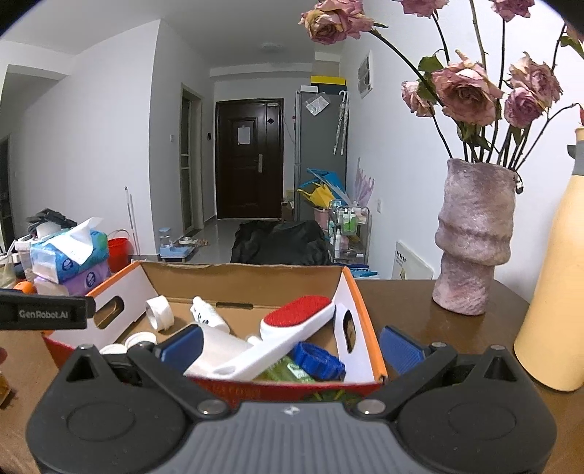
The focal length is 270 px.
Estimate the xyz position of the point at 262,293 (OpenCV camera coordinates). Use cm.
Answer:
(-4.4, 4.5, 39.8)

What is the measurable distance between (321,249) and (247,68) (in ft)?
12.637

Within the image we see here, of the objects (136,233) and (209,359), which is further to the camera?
(136,233)

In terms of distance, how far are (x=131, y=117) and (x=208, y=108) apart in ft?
6.494

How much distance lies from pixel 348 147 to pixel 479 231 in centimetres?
256.6

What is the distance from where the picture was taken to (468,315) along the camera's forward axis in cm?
37.4

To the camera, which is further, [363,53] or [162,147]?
[162,147]

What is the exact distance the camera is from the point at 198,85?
3.210 metres

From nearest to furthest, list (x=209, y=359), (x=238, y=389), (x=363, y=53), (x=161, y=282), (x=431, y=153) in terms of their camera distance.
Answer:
1. (x=238, y=389)
2. (x=209, y=359)
3. (x=161, y=282)
4. (x=431, y=153)
5. (x=363, y=53)

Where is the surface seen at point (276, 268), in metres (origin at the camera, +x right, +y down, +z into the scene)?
(-0.024, 0.008, 0.385)

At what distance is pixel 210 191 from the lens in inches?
169.92

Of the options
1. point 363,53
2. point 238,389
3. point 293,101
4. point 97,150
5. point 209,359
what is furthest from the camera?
point 293,101

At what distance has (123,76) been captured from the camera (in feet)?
6.228

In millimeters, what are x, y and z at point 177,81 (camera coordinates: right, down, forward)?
(-1400, -2220, 2544)

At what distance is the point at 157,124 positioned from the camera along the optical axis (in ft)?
7.587

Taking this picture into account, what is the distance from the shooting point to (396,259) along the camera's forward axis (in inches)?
53.65

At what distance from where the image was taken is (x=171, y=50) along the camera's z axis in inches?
84.44

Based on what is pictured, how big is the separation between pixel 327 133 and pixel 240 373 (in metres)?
2.872

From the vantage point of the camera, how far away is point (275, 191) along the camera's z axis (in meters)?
4.514

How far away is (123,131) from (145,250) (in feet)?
4.215

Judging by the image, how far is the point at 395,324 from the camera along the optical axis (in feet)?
1.192

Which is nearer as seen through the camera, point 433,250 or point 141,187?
point 433,250

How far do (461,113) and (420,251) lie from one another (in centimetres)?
99.7
